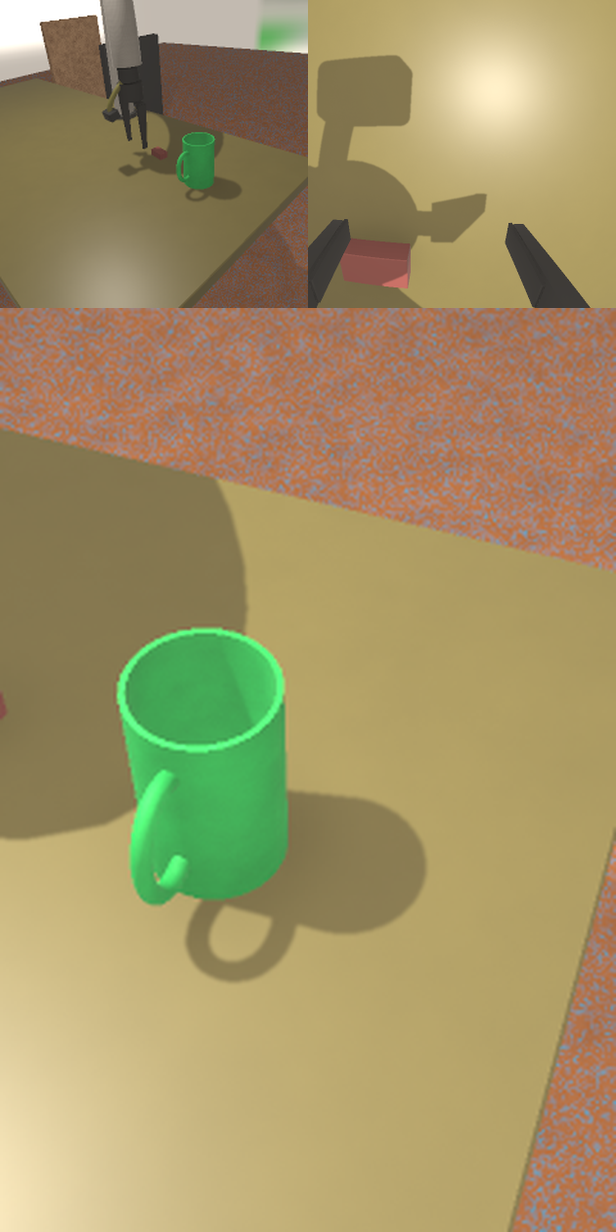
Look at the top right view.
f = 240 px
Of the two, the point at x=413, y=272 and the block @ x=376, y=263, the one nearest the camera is the block @ x=376, y=263.
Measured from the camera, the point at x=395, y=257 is 134 millimeters away.
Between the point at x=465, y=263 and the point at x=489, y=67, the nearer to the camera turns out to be the point at x=489, y=67.
